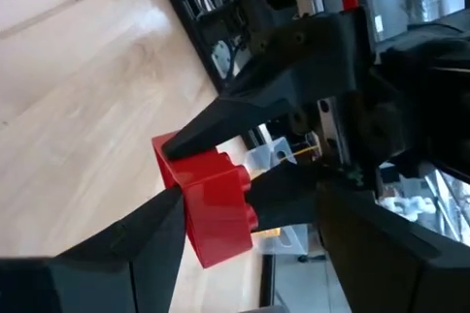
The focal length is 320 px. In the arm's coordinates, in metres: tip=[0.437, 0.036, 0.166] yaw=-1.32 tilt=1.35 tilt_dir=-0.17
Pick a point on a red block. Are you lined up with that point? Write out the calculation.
Red block: at (214, 181)
Where the gripper would land if lowered straight down: (247, 194)
Gap right in the picture ≈ -0.013 m
Gap up in the picture ≈ -0.001 m
Picture right, in the arm's axes = (cos(yaw), sin(yaw)) = (cos(-1.32), sin(-1.32)) = (0.248, -0.969)
Picture up, in the arm's axes = (-sin(yaw), cos(yaw)) = (0.969, 0.248)
Move = gap right · picture right + gap up · picture up = -0.013 · (0.248, -0.969) + (-0.001) · (0.969, 0.248) = (-0.004, 0.012) m
Goal = tip + move = (0.437, 0.036) + (-0.004, 0.012) = (0.433, 0.048) m
Distance to move = √((-0.004)² + 0.012²) = 0.013 m
Lined up (within 0.02 m)? 0.013 < 0.02, so yes
